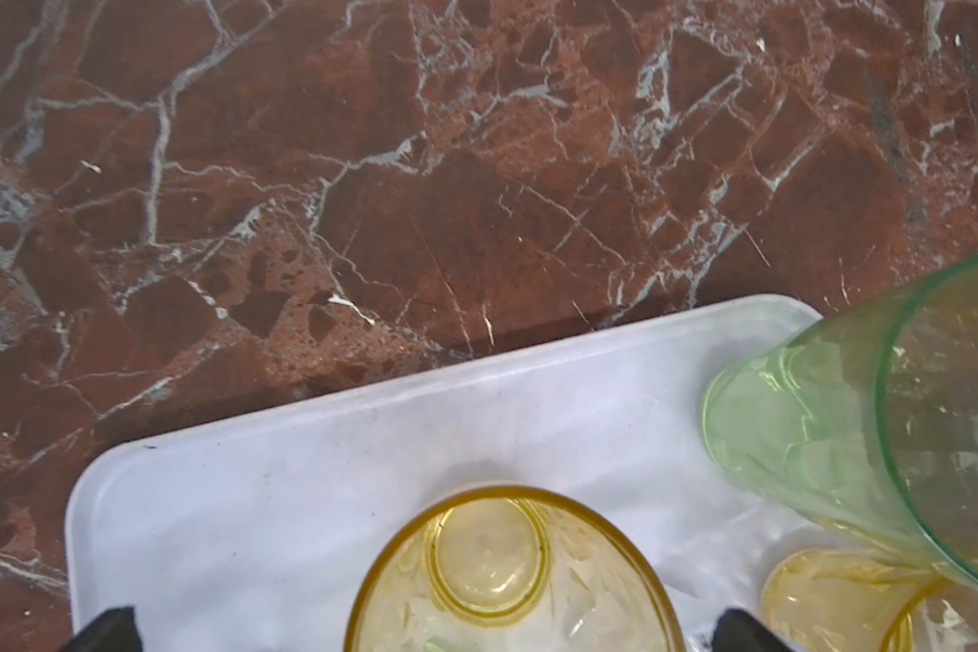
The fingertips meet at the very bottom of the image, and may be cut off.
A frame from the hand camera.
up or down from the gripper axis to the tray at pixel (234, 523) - Down
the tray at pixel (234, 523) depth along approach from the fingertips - 5.8 inches
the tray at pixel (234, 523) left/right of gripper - Left
